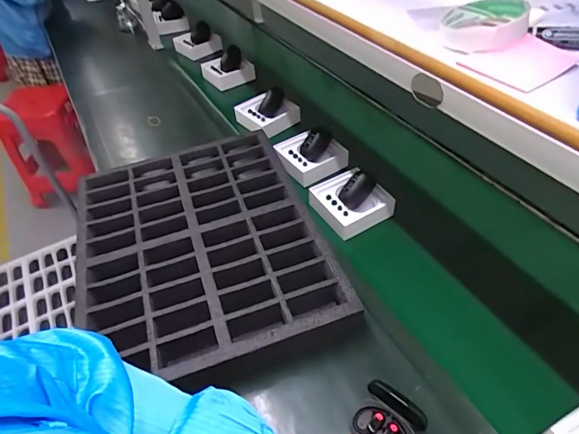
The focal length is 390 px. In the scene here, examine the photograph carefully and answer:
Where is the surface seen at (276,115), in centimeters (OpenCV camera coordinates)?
(-3.7, -29.3, 113.4)

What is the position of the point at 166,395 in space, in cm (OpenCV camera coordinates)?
(-12.0, 17.4, 38.7)

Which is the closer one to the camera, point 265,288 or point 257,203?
point 265,288

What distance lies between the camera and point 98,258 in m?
0.73

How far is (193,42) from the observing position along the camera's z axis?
5.187 ft

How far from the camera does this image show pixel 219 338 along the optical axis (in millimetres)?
613

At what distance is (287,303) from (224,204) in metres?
0.27

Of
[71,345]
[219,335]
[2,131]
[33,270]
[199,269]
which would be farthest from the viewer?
[2,131]

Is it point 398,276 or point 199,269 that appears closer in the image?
point 199,269

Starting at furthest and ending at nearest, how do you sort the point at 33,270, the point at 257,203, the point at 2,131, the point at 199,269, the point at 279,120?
the point at 2,131
the point at 33,270
the point at 279,120
the point at 257,203
the point at 199,269

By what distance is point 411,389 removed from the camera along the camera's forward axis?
2.005 feet

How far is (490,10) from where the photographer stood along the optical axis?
1.374ft

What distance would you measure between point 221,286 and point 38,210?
2.01m

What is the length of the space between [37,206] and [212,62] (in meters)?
1.42

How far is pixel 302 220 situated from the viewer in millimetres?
762

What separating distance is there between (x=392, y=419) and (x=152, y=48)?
166.9 centimetres

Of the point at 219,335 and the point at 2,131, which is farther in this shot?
the point at 2,131

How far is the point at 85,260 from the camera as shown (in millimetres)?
732

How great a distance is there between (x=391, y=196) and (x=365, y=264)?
0.16 m

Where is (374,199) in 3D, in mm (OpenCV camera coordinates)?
(185, -37, 856)

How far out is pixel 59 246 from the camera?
5.171 feet

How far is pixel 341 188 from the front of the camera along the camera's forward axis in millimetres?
903

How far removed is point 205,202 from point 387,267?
16.35 inches
